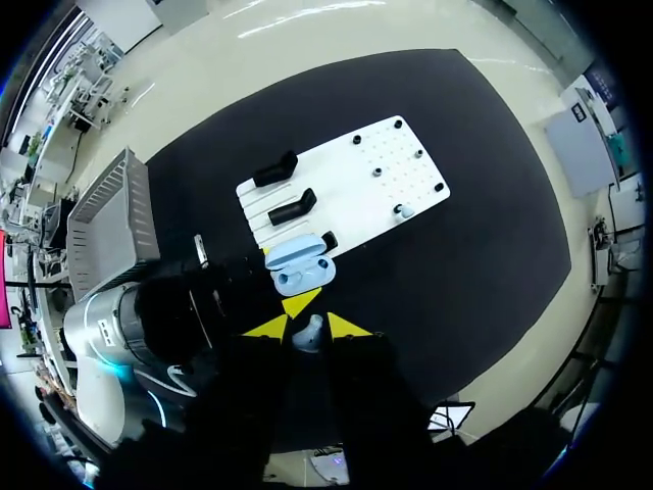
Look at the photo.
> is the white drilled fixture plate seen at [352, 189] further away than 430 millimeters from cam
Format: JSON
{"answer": false}
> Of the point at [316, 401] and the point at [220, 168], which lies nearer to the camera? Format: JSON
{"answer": "point at [316, 401]"}
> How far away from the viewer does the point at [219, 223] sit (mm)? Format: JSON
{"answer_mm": 313}
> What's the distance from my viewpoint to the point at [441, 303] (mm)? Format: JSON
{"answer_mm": 273}
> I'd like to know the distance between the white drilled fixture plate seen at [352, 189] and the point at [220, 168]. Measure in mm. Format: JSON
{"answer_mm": 217}
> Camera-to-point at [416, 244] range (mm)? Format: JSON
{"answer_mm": 285}
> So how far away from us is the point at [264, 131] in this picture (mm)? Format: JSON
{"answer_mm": 324}
